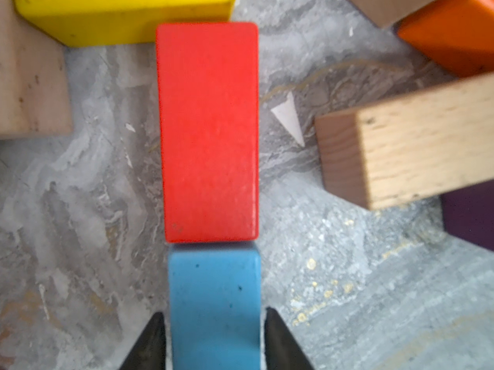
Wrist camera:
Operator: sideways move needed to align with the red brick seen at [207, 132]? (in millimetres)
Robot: 2 mm left
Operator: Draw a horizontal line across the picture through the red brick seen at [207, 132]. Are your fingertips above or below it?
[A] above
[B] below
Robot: [B] below
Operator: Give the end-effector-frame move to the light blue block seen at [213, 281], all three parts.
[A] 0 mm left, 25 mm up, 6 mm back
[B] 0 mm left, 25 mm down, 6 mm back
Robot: [A] 0 mm left, 25 mm up, 6 mm back
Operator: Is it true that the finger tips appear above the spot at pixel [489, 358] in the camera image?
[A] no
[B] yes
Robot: [B] yes
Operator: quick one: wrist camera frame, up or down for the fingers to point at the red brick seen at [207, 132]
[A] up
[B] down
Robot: [A] up
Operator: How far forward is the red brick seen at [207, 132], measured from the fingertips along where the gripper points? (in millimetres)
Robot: 8 mm
